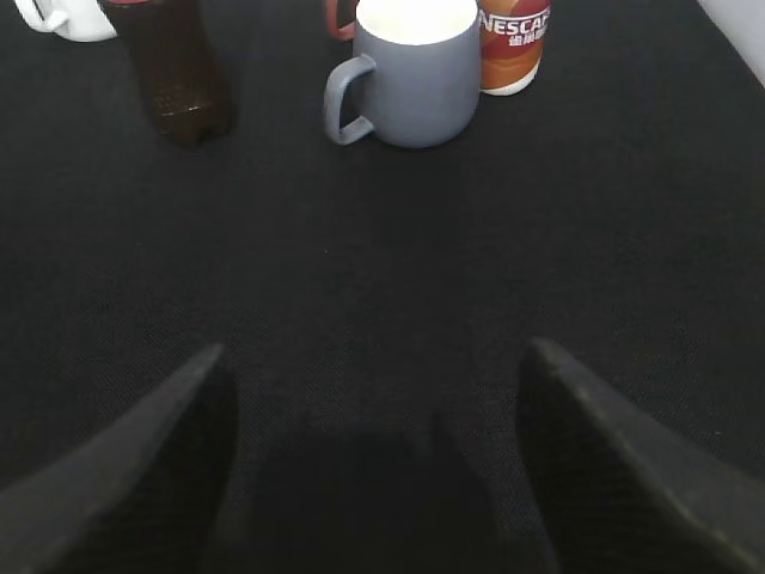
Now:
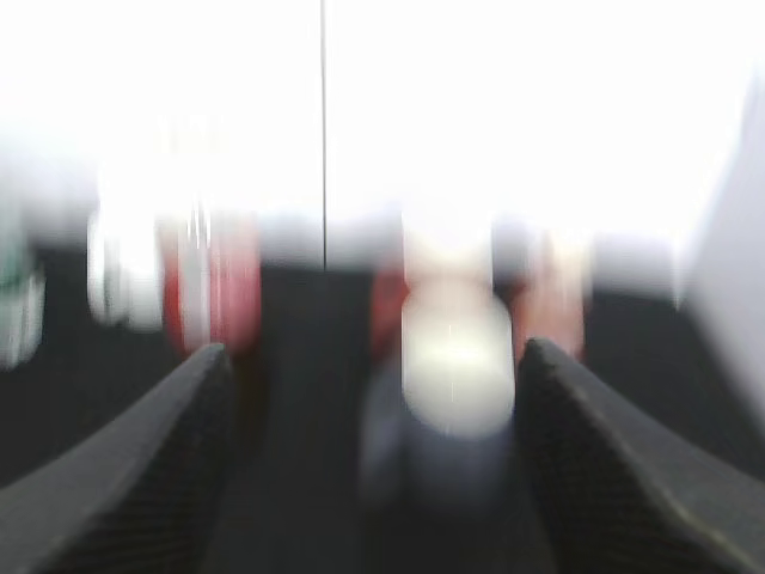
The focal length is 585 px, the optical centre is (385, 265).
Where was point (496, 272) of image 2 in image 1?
out of view
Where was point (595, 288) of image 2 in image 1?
out of view
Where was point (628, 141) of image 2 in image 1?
out of view
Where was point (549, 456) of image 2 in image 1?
on the gripper
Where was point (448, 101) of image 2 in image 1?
out of view
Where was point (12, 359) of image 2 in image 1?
out of view
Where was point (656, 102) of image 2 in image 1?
out of view
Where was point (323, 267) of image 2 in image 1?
out of view
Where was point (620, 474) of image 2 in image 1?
on the gripper
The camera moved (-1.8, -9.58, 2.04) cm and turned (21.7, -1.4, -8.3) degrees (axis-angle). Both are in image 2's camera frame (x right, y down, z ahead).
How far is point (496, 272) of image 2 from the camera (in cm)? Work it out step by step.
In image 1: out of view, so can't triangulate
Estimated depth ≈ 80.3 cm
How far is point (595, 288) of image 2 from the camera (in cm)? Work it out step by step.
In image 1: out of view, so can't triangulate
Estimated depth ≈ 78.1 cm
